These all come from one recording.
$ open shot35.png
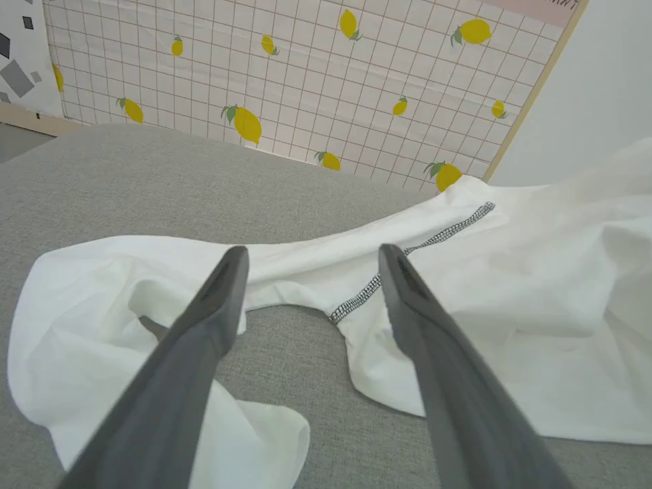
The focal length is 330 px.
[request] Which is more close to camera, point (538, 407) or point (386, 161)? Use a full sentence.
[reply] For point (538, 407) versus point (386, 161), closer to the camera is point (538, 407).
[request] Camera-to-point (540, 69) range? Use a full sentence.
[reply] In this image, the depth of point (540, 69) is roughly 30.6 in.
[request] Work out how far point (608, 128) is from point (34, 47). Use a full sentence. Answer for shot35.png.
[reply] In the real scene, point (608, 128) and point (34, 47) are separated by 65.4 in, point to point.
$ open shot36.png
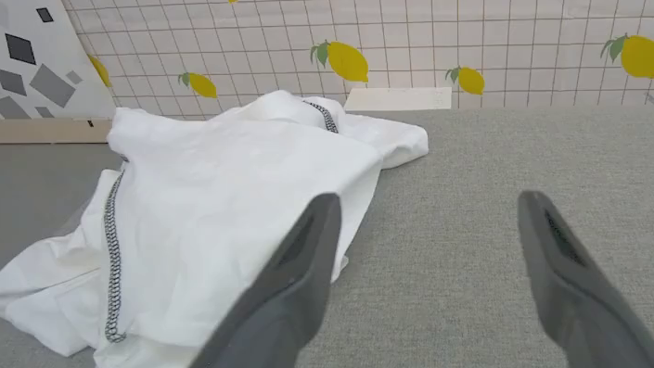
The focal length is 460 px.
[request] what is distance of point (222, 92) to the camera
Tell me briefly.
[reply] Point (222, 92) lies at roughly 42.3 in from the camera.
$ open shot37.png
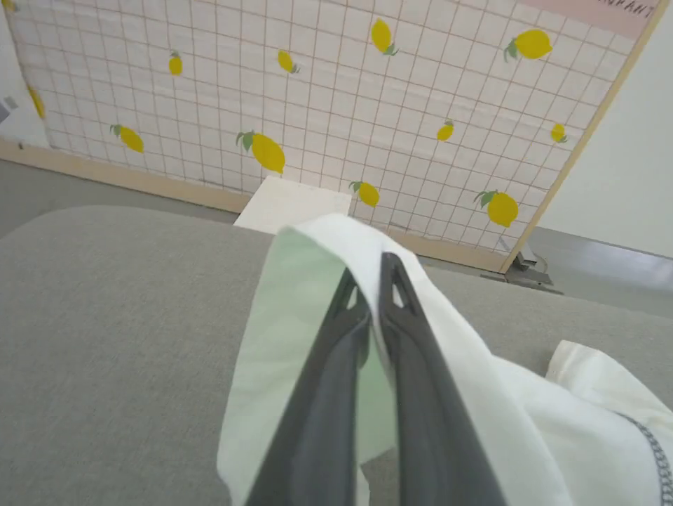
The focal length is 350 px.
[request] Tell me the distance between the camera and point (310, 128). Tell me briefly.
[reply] From the lens, point (310, 128) is about 30.3 in away.
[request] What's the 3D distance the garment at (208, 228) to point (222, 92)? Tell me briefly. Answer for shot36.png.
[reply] From the garment at (208, 228) to point (222, 92) it is 34.9 in.
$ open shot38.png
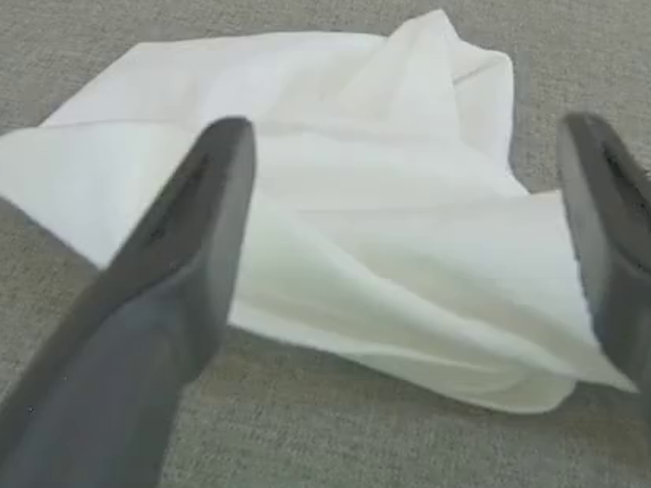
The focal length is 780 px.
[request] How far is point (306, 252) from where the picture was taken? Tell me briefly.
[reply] The camera depth at point (306, 252) is 5.8 in.
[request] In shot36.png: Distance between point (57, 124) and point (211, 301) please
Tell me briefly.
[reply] The distance separating point (57, 124) and point (211, 301) is roughly 48.2 in.
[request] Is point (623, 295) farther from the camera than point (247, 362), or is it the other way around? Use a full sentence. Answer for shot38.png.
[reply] Between point (623, 295) and point (247, 362), the object deeper in the scene is point (247, 362).
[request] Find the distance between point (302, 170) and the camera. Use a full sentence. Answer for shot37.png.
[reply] The estimated depth of point (302, 170) from the camera is 33.0 in.
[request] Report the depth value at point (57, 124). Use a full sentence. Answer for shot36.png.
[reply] The distance from the camera to point (57, 124) comes out to 49.5 in.
